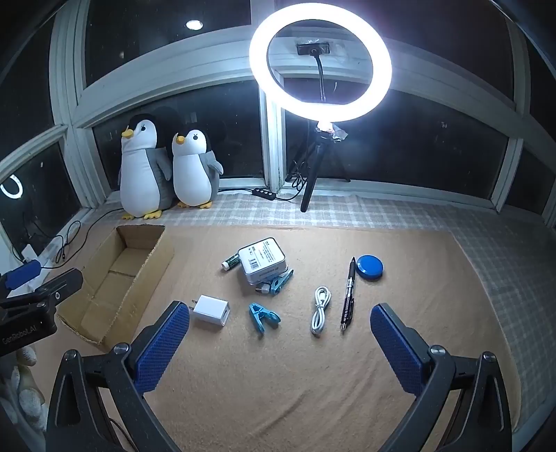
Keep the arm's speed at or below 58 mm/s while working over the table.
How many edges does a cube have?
12 edges
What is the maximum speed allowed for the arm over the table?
The arm may move at up to 58 mm/s.
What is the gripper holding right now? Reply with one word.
Nothing
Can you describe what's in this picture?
Robot grippers face a brown-covered table with an open cardboard box and several small items, while two penguin plush toys and a lit ring light stand behind it by the windows.
How far into the scene is the black pen near [348, 296], counting from the camera? Report lengths in mm.
320 mm.
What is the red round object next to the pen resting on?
It's blue, and it's on the brown table covering.
